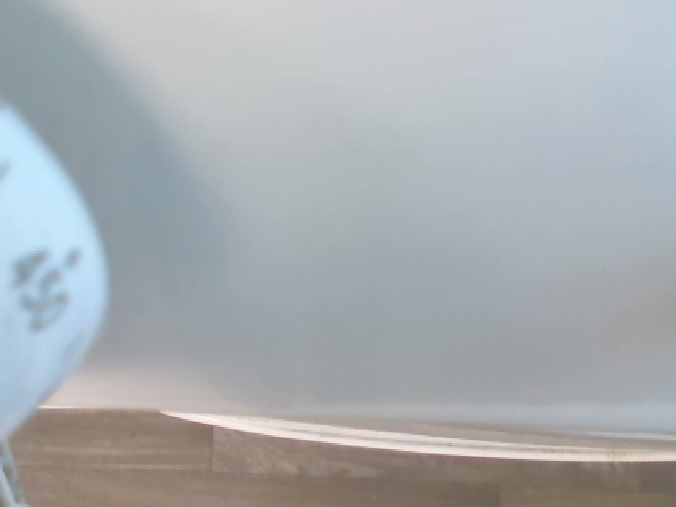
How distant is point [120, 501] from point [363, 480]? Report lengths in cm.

Around 23.1 centimetres

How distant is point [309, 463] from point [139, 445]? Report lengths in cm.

Around 16.3 centimetres

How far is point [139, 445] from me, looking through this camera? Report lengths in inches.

Around 36.9 inches

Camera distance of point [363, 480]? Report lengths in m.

Around 0.930 metres

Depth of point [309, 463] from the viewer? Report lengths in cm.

Around 93.2 centimetres

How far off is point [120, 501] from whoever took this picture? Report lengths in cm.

Around 93.1 centimetres

